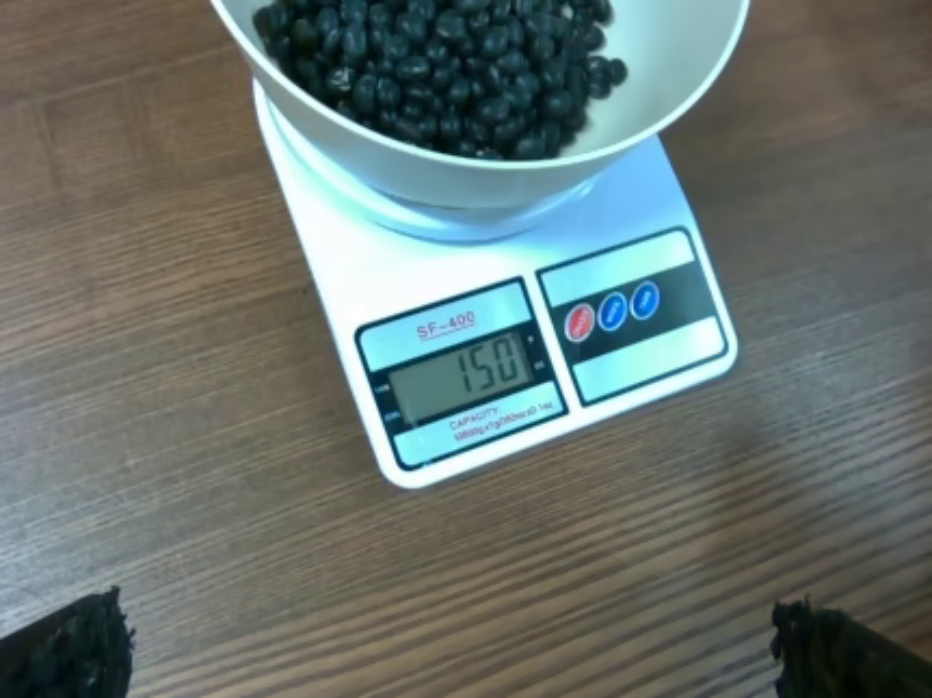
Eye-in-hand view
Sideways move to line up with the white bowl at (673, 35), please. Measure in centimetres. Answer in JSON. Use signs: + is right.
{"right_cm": 7.0}
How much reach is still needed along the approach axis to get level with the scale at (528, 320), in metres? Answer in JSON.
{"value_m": 0.180}
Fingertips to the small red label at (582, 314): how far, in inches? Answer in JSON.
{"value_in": 7.6}
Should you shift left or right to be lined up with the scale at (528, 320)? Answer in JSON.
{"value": "right"}
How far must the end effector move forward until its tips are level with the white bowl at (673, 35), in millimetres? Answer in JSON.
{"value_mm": 200}
